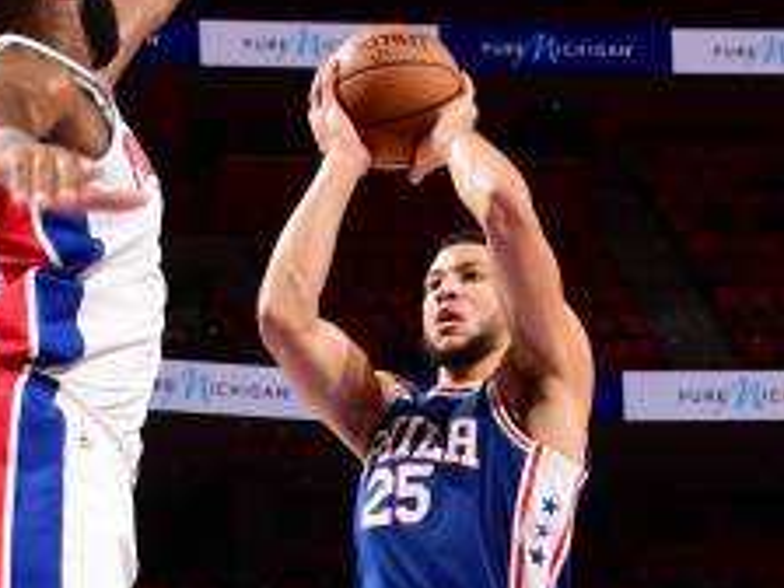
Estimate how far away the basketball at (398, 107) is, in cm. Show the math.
Endpoints: (398, 25), (398, 172)
Physical size ~ 26.8 cm
Size in pixels = 172 - 25 = 147 px
Focal length ~ 2800 px
Distance = focal length * physical size / size in pixels = 2800 * 26.8 / 147 = 510.5 cm
